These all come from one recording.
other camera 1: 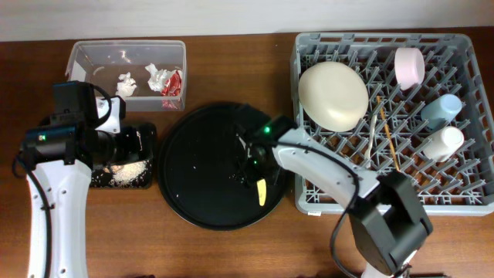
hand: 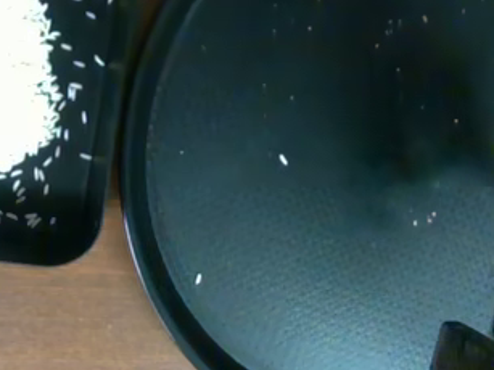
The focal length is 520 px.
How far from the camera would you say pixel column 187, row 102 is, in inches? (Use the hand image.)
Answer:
Roughly 11.8 inches.
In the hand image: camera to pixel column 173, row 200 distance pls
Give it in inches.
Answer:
Roughly 12.1 inches.
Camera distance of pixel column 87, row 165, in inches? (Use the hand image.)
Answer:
Roughly 11.3 inches.
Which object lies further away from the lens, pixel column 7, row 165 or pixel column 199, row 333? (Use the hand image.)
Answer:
Pixel column 199, row 333.
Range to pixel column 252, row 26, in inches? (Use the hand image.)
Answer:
Roughly 12.0 inches.
